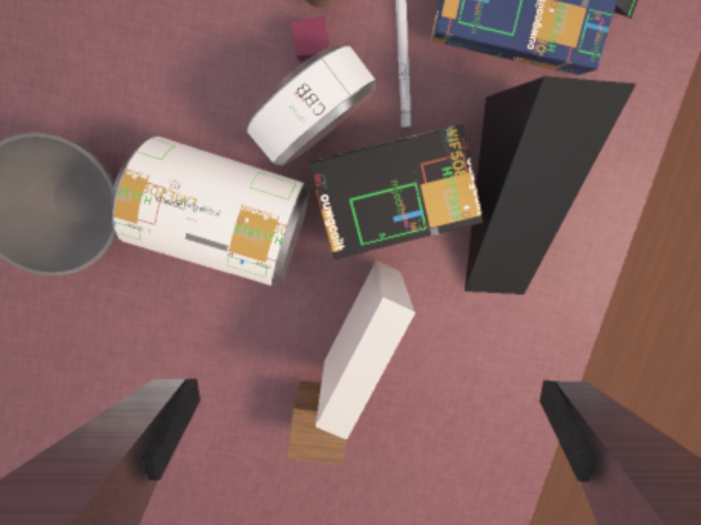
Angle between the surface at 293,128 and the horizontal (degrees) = 21
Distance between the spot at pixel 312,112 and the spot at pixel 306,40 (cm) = 8.1
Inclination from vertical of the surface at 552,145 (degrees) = 55
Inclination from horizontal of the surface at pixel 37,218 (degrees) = 47
